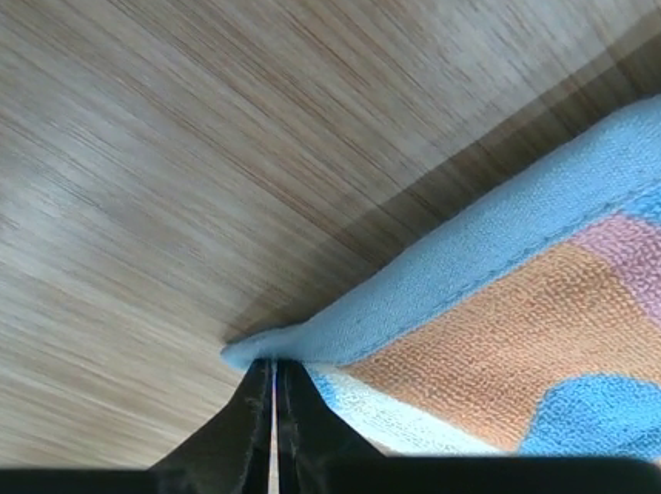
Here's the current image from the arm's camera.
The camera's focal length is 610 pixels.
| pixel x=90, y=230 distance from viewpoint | 116 millimeters |
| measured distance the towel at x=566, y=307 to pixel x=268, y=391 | 67 millimeters |
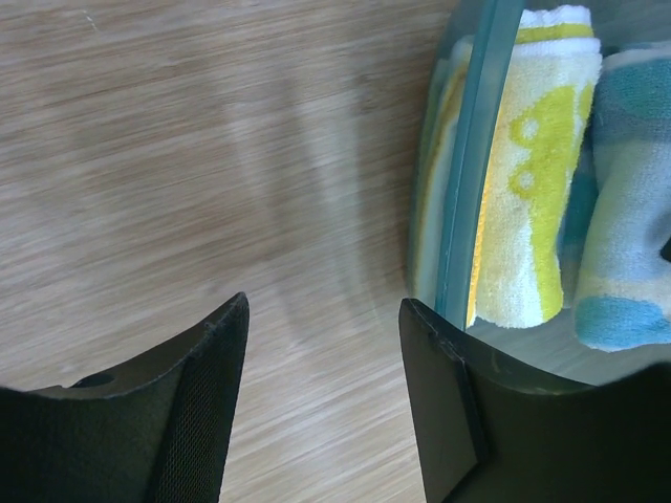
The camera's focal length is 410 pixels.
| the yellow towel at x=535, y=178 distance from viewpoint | 159 millimeters |
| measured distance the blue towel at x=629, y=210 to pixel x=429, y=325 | 126 millimeters |
